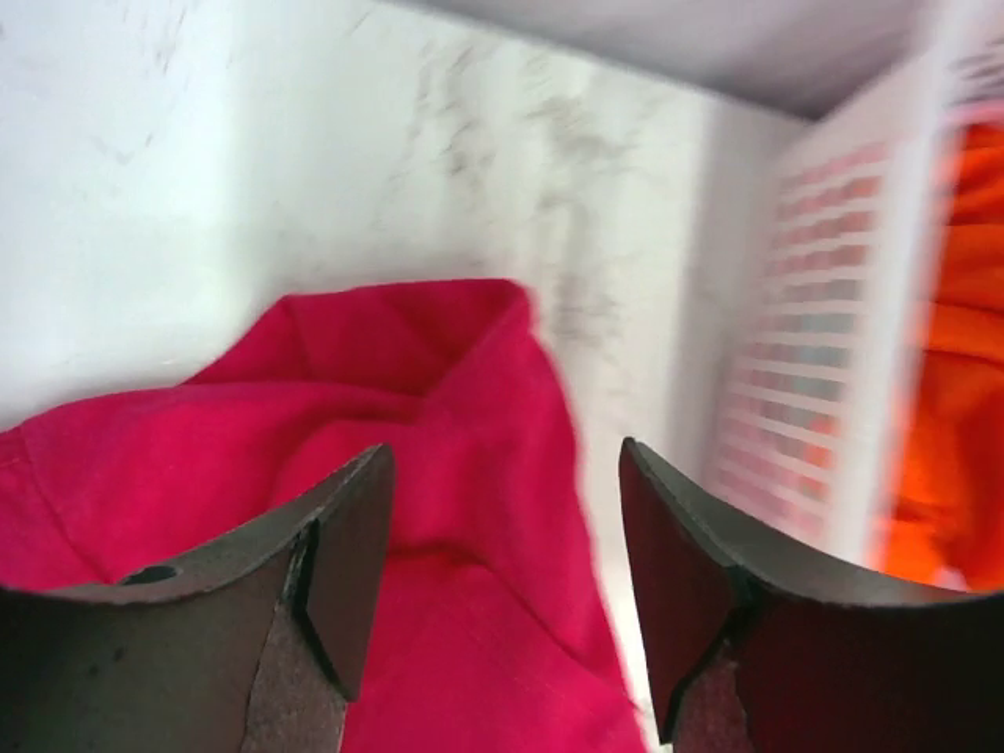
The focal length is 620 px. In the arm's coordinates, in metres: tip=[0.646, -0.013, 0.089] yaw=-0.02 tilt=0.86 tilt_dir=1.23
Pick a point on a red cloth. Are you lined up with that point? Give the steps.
Red cloth: at (493, 658)
Going straight down, the gripper lands at: (447, 423)
Error right in the picture ≈ 0.017 m
Error up in the picture ≈ -0.086 m
Picture right, in the arm's axes = (cos(yaw), sin(yaw)) = (cos(-0.02), sin(-0.02)) = (1.000, -0.020)
Picture up, in the arm's axes = (-sin(yaw), cos(yaw)) = (0.020, 1.000)
Move = error right × picture right + error up × picture up = 0.017 × (1.000, -0.020) + (-0.086) × (0.020, 1.000) = (0.015, -0.086) m
New position = tip + move = (0.646, -0.013) + (0.015, -0.086) = (0.661, -0.099) m
Distance to move = √(0.015² + (-0.086)²) = 0.087 m
Lined up (within 0.02 m)? 0.087 ≥ 0.02, so no
